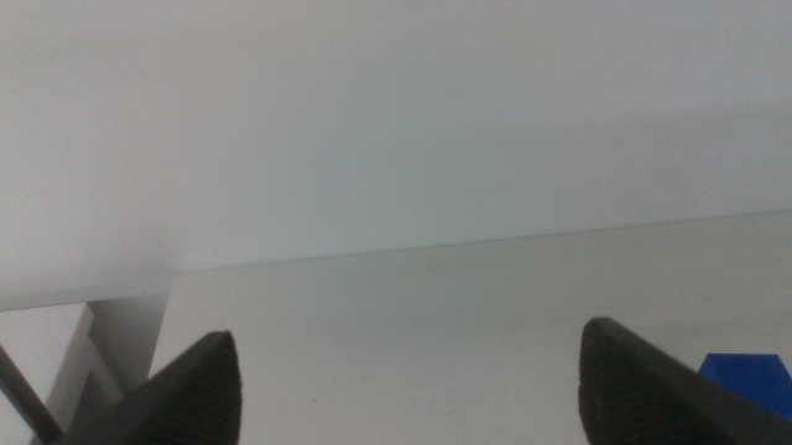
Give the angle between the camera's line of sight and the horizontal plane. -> approximately 39°
